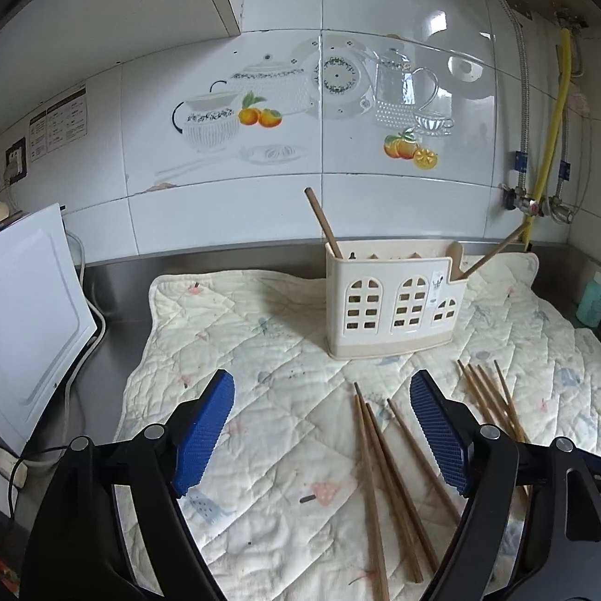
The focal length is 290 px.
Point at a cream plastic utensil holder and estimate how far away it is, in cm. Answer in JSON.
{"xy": [395, 303], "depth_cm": 34.1}
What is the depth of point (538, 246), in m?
0.507
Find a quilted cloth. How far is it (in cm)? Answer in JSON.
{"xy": [274, 514], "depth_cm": 19.3}
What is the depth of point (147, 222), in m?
0.408
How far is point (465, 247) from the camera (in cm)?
48.6
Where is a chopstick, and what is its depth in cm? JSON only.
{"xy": [325, 228], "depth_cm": 27.8}
